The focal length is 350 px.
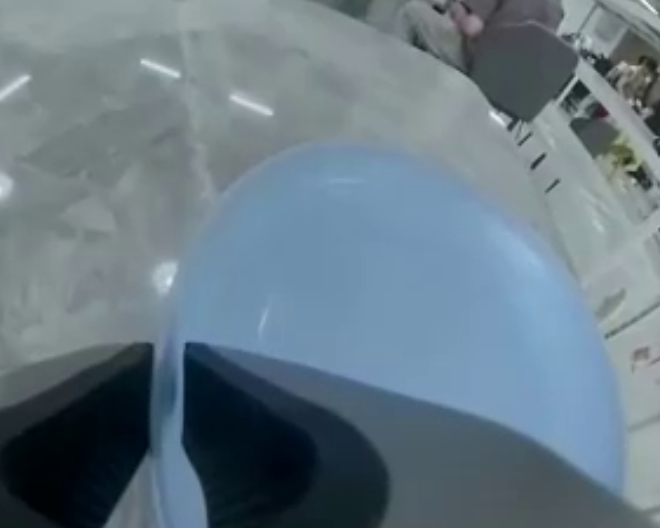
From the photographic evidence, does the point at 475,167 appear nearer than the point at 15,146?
No

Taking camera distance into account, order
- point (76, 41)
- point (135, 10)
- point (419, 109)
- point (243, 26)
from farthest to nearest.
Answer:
1. point (419, 109)
2. point (243, 26)
3. point (135, 10)
4. point (76, 41)

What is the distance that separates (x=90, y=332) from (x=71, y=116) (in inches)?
5.13

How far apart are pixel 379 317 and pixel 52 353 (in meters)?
0.134

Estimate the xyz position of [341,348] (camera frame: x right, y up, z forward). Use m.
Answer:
(0.006, -0.035, 0.158)

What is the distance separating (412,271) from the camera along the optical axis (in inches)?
7.07

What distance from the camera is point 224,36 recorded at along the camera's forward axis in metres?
0.268

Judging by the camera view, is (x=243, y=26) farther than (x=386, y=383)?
Yes

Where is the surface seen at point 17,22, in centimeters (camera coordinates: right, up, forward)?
(-23.3, 18.7, 15.8)

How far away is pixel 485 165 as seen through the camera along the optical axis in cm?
34.6

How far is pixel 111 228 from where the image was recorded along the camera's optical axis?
136 mm

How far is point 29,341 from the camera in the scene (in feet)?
0.324

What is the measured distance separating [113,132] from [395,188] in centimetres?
15.3

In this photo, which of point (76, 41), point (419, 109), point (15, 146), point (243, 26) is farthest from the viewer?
point (419, 109)

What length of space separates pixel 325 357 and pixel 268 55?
26.0 cm

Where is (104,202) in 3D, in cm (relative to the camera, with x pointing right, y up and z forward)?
(-10.2, 2.5, 14.0)

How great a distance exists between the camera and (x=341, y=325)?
0.523 feet

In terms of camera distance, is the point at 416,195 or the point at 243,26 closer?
the point at 416,195

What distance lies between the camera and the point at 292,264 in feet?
0.489

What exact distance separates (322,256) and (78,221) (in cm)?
10.9

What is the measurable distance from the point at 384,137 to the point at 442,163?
58mm

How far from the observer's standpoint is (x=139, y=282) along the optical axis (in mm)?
133

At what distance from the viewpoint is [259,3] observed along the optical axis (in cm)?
34.5
